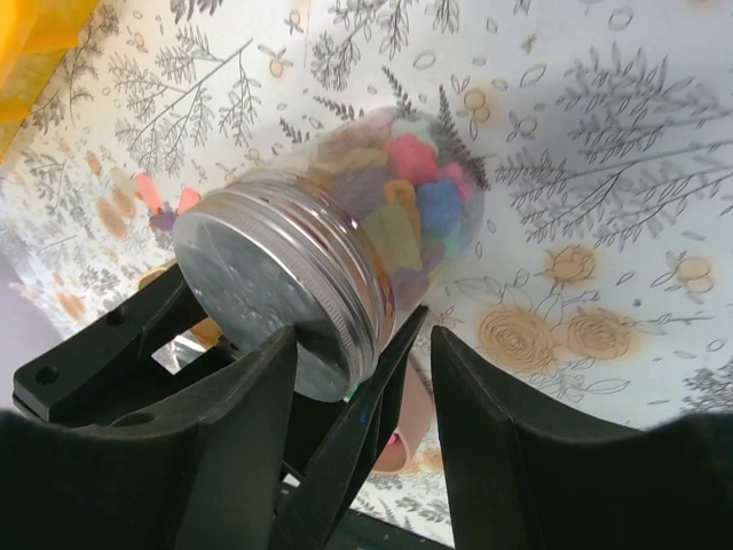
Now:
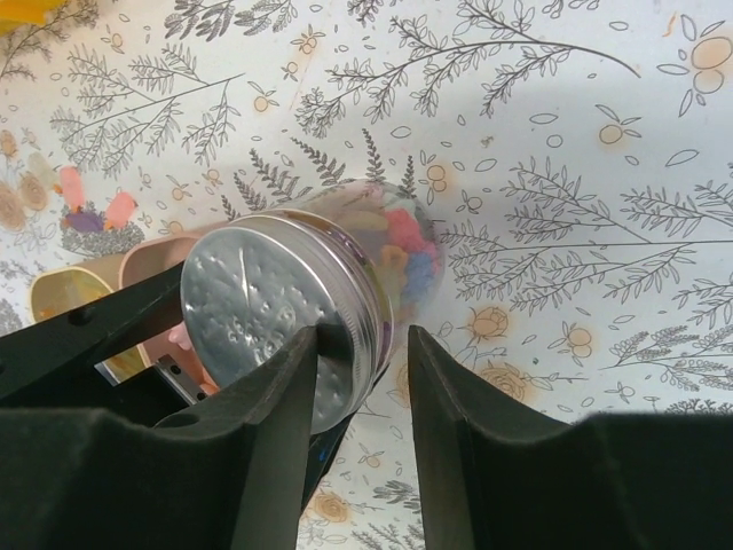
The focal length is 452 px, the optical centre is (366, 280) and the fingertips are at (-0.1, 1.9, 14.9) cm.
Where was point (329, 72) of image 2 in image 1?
[332, 12]
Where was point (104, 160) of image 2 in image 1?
[164, 161]
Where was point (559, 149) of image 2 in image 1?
[628, 29]
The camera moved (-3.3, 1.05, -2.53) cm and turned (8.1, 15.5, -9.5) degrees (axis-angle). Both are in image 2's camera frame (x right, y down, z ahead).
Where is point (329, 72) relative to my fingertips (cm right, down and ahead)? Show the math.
Same point in image 1: (332, 12)
Lens distortion: small
With the camera's turn undone = (332, 12) rotated by (-8.1, -15.5, 9.5) degrees = (251, 71)
Shift in x = 251 - 329 = -78 px
Pixels from centre = 251 - 366 = -115 px
Depth = (focal length × move right - pixels from centre × move ahead) / shift = (452 × (-3.3) - (-115) × (-2.53)) / (-78) = (-1491.6 - 290.95) / (-78) = -1782.55 / (-78) = 22.9 cm
Right of the camera = (x - centre x) × depth / focal length = (329 - 366) × 22.9 / 452 = -1.9 cm
Down from the camera = (y - centre y) × depth / focal length = (72 - 280) × 22.9 / 452 = -10.5 cm
Offset = (right, down, depth) - fingertips = (-1.9, -10.5, 22.9) - (-0.1, 1.9, 14.9) = (-1.8, -12.4, 8.0) cm
Is that point where the fingertips would close? no
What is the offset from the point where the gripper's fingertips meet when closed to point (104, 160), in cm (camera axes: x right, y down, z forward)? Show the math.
Same point in image 1: (164, 161)
Lens distortion: small
With the camera's turn undone = (164, 161) rotated by (-8.1, -15.5, 9.5) degrees = (26, 166)
Shift in x = 26 - 104 = -78 px
Pixels from centre = 26 - 366 = -340 px
Depth = (focal length × move right - pixels from centre × move ahead) / shift = (452 × (-3.3) - (-340) × (-2.53)) / (-78) = (-1491.6 - 860.2) / (-78) = -2351.8 / (-78) = 30.2 cm
Right of the camera ≈ -17.8 cm
Down from the camera ≈ -8.0 cm
Offset = (right, down, depth) - fingertips = (-17.8, -8.0, 30.2) - (-0.1, 1.9, 14.9) = (-17.7, -9.9, 15.3) cm
Is that point where the fingertips would close? no
